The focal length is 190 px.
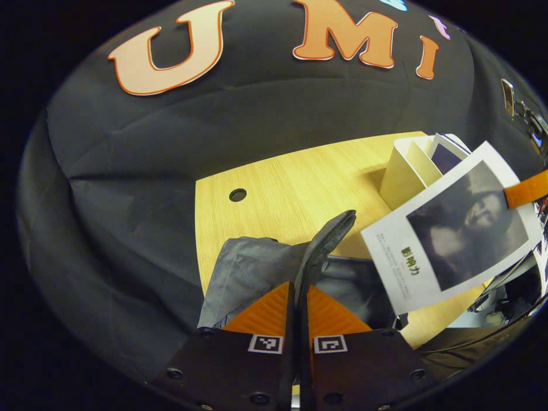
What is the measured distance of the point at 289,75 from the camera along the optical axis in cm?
41.0

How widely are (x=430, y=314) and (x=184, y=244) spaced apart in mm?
872

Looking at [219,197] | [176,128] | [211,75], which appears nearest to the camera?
[211,75]

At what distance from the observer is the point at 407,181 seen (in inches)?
14.71

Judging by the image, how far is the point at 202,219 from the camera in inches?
21.99

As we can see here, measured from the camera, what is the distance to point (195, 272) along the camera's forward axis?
2.377 ft

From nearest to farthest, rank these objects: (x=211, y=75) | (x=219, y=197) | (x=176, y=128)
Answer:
(x=211, y=75), (x=176, y=128), (x=219, y=197)

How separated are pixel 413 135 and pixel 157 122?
3.583 feet

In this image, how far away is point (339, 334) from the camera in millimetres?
69

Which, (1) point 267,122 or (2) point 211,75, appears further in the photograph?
(1) point 267,122

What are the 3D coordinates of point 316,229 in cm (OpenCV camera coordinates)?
(11.2, 7.3, 48.0)

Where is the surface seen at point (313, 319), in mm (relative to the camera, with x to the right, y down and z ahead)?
(21, 75, 88)

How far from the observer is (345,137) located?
2.193ft

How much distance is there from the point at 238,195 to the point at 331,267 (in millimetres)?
384

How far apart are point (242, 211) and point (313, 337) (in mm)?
502

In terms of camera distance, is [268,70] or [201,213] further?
[201,213]

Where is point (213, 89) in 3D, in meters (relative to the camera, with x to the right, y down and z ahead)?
(-0.177, -0.365, 0.405)

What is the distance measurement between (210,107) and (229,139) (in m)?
0.146

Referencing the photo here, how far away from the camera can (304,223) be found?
0.497 metres

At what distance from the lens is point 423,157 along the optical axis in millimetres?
364

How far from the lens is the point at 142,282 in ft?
1.957

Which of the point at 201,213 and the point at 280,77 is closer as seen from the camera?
the point at 280,77

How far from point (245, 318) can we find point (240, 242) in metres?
0.351
